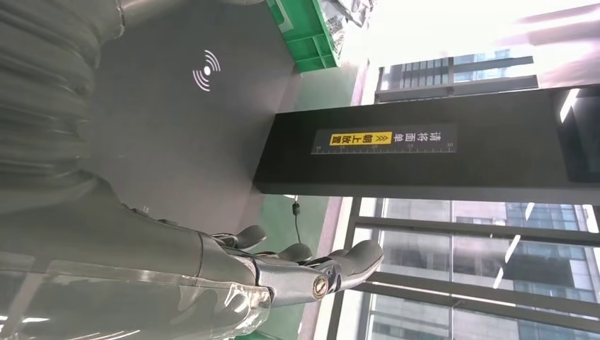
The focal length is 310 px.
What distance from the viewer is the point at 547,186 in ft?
1.009

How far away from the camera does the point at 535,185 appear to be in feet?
1.023

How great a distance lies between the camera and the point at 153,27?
1.026 ft
